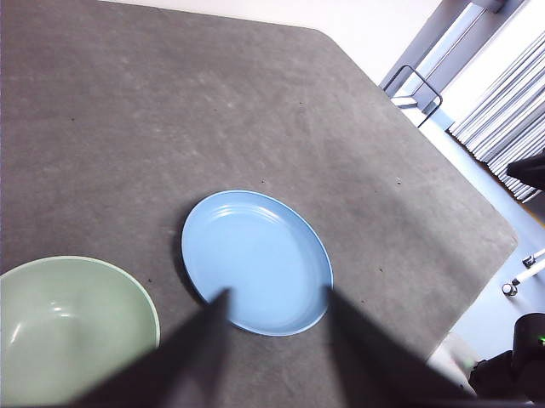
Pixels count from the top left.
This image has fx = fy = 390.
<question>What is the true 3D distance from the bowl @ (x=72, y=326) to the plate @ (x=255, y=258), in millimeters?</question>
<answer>208 mm</answer>
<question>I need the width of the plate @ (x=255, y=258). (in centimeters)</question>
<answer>20 cm</answer>
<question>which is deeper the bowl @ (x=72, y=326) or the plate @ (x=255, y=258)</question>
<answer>the plate</answer>
